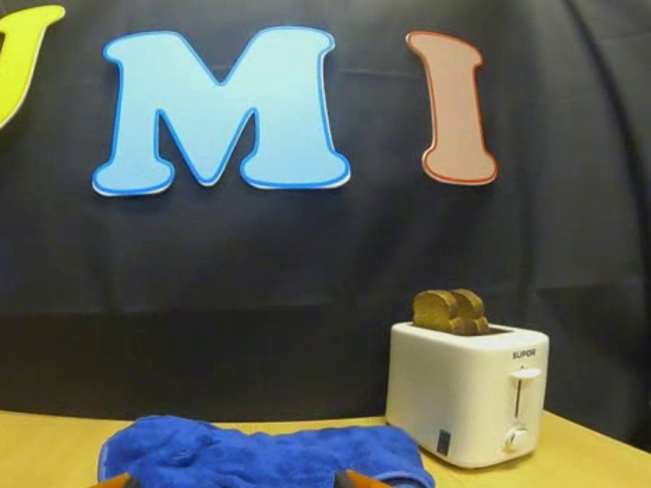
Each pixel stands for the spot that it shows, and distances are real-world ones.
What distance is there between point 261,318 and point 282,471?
274 mm

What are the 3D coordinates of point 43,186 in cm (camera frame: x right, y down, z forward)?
(-40.3, -10.8, 55.0)

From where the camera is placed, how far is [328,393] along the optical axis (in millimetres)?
632

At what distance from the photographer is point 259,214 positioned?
2.062ft

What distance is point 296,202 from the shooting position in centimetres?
64.4

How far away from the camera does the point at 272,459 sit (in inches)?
15.95

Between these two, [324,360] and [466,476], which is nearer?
[466,476]

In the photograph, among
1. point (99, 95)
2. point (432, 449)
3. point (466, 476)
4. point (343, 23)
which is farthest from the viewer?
point (343, 23)

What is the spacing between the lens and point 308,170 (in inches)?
25.64

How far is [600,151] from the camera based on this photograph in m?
0.701

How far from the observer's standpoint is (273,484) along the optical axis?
36.4cm

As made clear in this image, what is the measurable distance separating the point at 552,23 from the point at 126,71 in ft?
2.900

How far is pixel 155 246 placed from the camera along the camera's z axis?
587 mm

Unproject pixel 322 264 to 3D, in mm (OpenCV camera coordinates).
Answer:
(-4, 33, 645)

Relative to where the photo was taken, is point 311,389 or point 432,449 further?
point 311,389

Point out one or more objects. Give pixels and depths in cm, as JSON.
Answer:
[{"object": "blue towel", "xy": [264, 460], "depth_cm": 40.1}, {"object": "white toaster", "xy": [467, 392], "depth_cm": 43.0}]

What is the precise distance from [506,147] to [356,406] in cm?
58.3

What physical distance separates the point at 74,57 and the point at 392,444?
78.2cm
